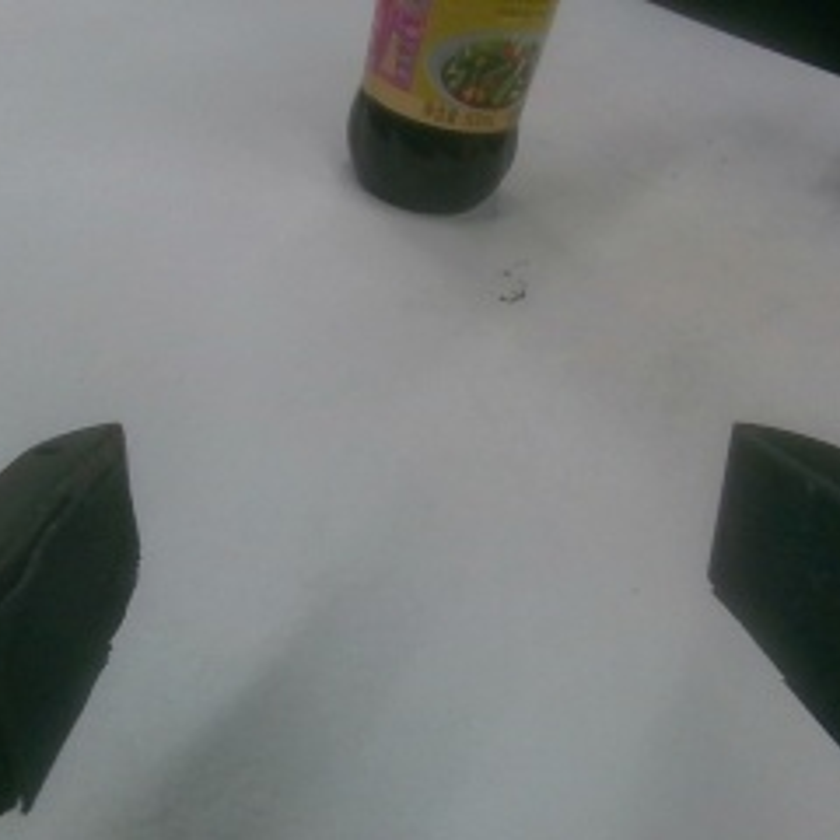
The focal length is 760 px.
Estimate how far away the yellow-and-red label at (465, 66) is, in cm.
26.0
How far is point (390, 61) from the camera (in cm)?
25.7
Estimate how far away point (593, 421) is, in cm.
22.4
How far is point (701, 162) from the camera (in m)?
0.376
